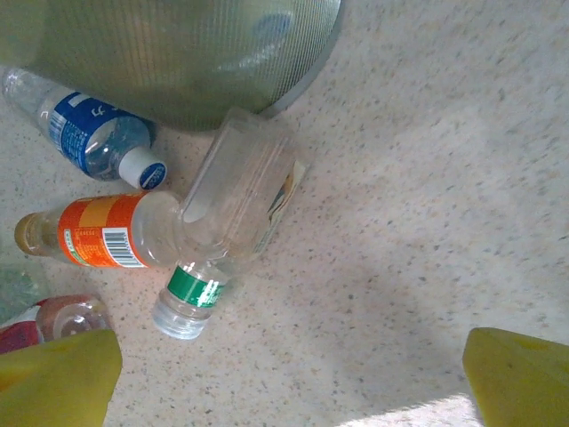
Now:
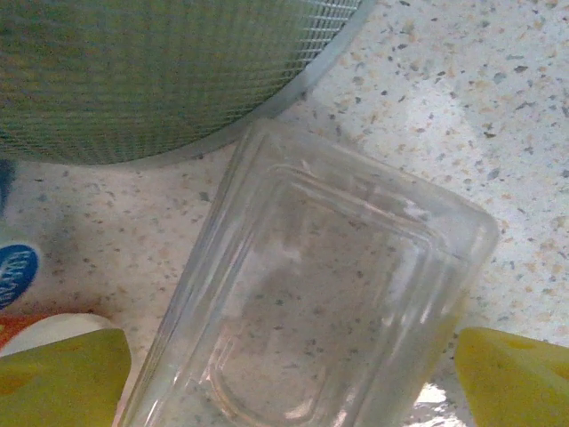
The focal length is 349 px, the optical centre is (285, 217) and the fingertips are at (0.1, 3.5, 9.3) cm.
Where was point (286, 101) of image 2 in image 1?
[277, 110]
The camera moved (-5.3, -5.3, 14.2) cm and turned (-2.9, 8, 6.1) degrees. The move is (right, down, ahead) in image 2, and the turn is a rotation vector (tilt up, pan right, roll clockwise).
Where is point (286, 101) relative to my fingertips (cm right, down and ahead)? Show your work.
In image 1: (277, 110)
Lens distortion: small
Corrected for the turn = (277, 110) rotated by (2.9, -8, -6.1) degrees = (215, 93)
Disparity in x = 215 − 286 = -71 px
Pixels from centre = 215 − 285 = -70 px
Depth = (focal length × move right − pixels from centre × move ahead) / disparity = (349 × (-5.3) − (-70) × 14.2) / (-71) = (-1849.7 − (-994)) / (-71) = -855.7 / (-71) = 12.1 cm
Right of the camera = (x − centre x) × depth / focal length = (286 − 285) × 12.1 / 349 = 0.0 cm
Down from the camera = (y − centre y) × depth / focal length = (101 − 217) × 12.1 / 349 = -4.0 cm
From the fingertips = (right, down, depth) − fingertips = (0.0, -4.0, 12.1) − (0.1, 3.5, 9.3) = (-0.1, -7.5, 2.8) cm
Would closing now pinch that exact spot? no
